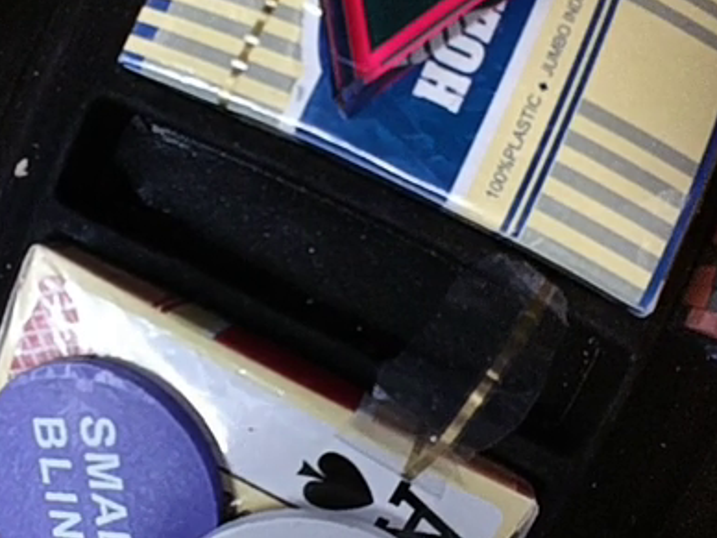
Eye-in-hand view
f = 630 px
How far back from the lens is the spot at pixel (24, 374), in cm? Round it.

9 cm

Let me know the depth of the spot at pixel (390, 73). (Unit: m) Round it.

0.08 m

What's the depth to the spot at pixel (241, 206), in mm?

110 mm

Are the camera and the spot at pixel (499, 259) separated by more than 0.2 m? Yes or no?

no

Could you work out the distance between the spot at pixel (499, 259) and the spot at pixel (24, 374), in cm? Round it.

8 cm

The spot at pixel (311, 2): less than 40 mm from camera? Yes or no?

no

